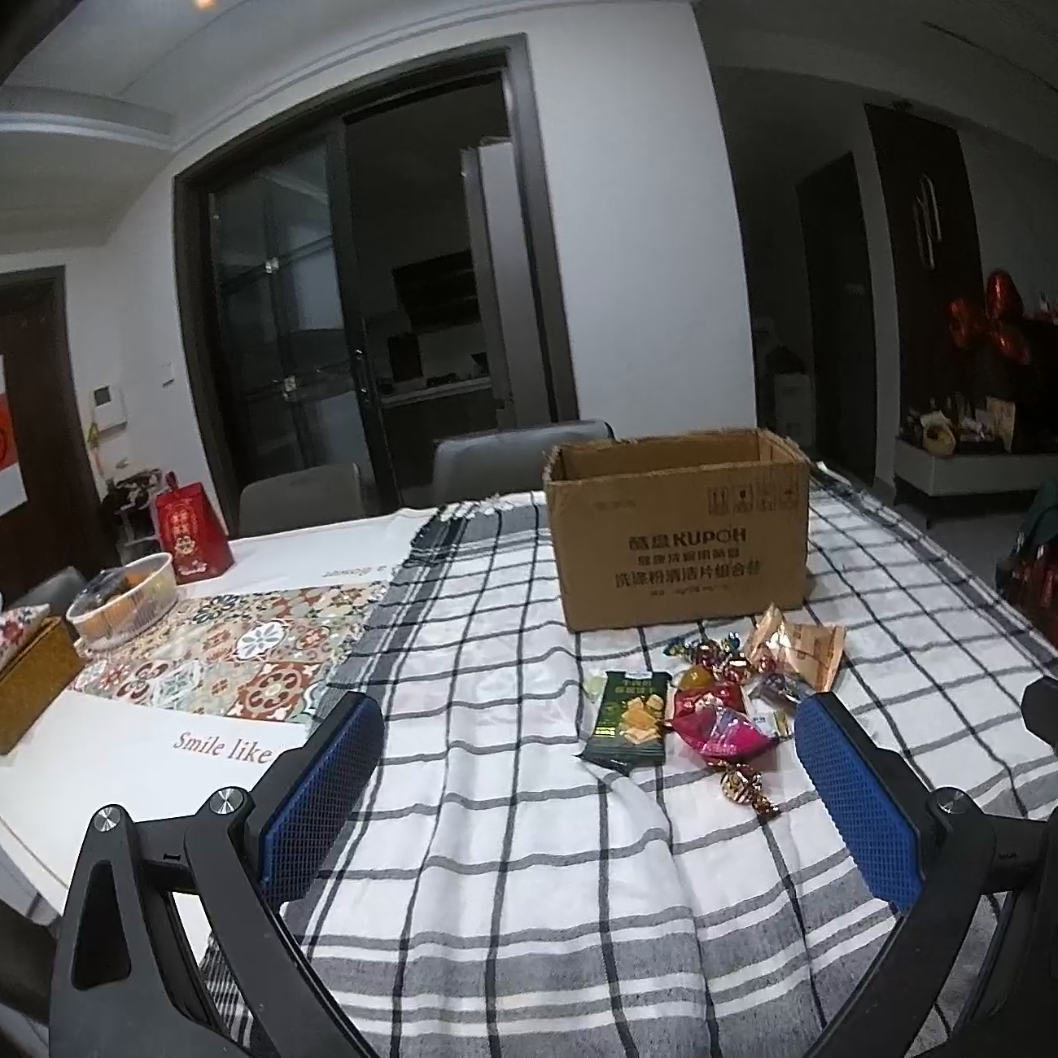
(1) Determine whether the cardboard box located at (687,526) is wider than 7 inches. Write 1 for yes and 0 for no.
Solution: 1
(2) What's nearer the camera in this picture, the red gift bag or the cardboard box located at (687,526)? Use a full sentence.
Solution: Comparing the red gift bag and the cardboard box located at (687,526), the smaller distance from the camera belongs to the cardboard box.
